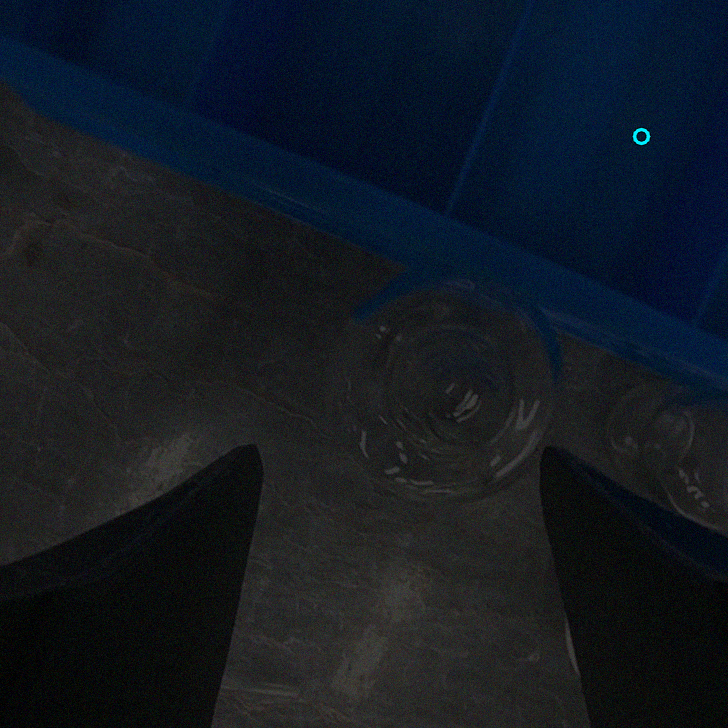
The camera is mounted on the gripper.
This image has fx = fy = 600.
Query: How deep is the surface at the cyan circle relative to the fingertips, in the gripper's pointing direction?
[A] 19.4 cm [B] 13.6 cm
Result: [B]
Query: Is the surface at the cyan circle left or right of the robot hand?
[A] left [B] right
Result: [B]
